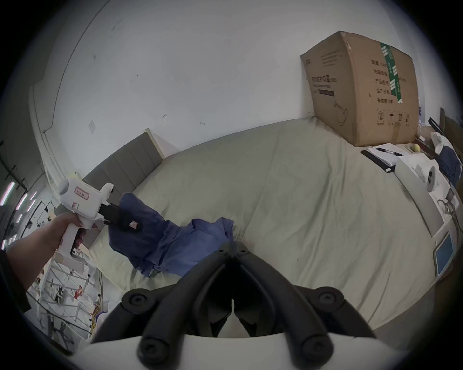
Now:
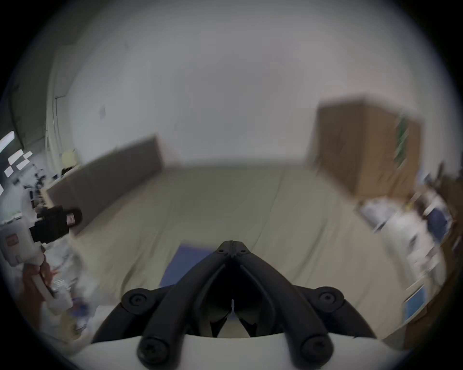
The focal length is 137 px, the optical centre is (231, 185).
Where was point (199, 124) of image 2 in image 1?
[186, 109]
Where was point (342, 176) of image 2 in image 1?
[341, 126]
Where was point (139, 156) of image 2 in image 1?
[136, 155]
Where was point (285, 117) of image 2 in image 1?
[269, 81]
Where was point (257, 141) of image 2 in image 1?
[248, 111]
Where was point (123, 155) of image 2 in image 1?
[119, 158]
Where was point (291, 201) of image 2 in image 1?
[290, 157]
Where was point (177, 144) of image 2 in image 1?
[170, 134]
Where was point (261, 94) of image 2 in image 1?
[240, 64]
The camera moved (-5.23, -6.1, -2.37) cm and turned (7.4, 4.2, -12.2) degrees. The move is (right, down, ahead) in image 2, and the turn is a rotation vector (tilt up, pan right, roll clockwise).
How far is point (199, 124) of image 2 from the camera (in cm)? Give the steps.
In image 1: (186, 109)
Lens distortion: too large to triangulate
Estimated depth ≈ 112.0 cm
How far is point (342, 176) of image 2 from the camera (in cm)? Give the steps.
In image 1: (341, 126)
Lens distortion: too large to triangulate
Estimated depth ≈ 61.6 cm
